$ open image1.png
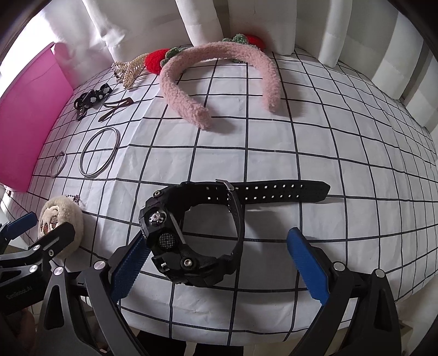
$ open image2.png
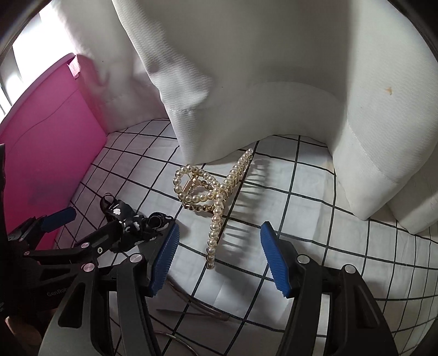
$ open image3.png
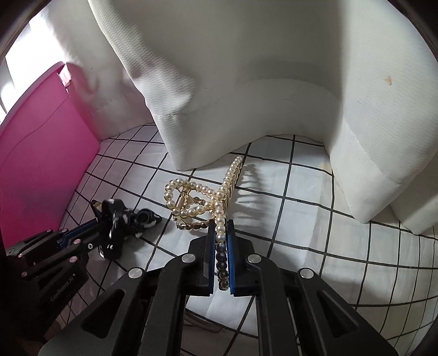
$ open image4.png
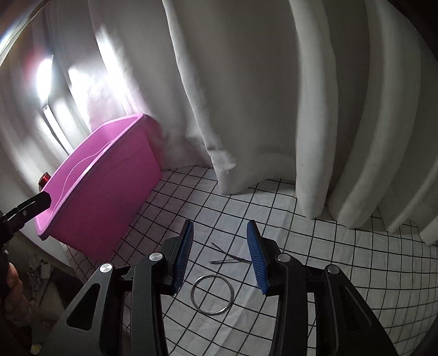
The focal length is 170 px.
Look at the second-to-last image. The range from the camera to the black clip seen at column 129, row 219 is 136 millimetres.
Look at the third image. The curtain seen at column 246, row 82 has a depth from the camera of 130 millimetres.
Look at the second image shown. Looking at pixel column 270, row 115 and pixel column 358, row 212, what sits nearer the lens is pixel column 358, row 212.
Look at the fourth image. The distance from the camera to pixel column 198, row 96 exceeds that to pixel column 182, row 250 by 136 millimetres.
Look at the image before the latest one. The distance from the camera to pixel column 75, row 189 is 217 millimetres.
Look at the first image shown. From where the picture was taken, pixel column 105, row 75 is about 269 millimetres away.
